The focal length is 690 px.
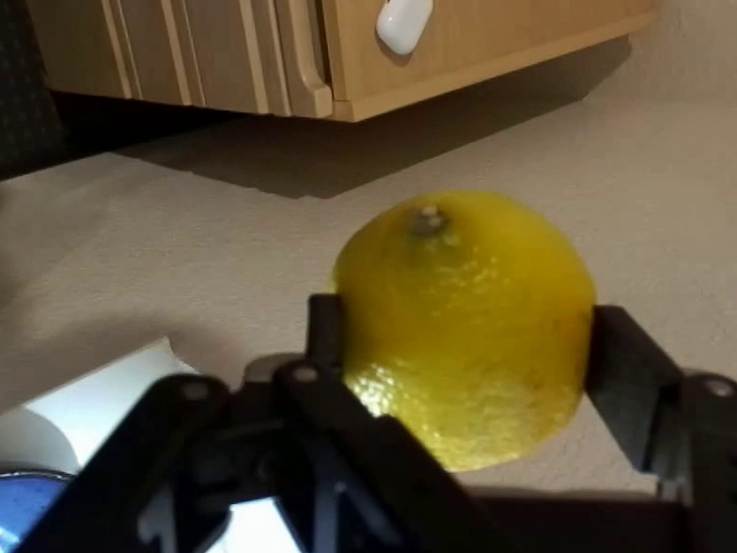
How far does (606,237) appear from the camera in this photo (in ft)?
1.96

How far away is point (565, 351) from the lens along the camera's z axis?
0.504 ft

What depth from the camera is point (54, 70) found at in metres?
0.94

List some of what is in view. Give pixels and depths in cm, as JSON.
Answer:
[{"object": "fruit", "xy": [467, 321], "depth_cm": 14.6}]

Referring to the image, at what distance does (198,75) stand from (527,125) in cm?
46.2

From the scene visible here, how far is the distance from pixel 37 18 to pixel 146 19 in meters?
0.28

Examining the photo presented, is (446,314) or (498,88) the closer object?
(446,314)

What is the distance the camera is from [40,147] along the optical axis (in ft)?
3.30

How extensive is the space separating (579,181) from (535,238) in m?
0.61

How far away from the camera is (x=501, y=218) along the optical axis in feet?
0.51

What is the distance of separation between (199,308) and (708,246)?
41.2 centimetres

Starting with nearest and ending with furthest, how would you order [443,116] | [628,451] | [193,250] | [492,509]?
[492,509] < [628,451] < [193,250] < [443,116]

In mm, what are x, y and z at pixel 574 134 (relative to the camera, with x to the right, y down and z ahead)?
(261, -180, 878)

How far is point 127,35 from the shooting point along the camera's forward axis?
0.78 metres

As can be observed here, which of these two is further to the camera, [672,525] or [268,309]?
[268,309]

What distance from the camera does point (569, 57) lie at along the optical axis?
1.04m

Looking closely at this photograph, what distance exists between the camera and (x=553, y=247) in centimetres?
15.8

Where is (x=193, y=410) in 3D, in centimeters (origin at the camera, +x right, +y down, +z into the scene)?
(-2.8, 2.1, 10.8)
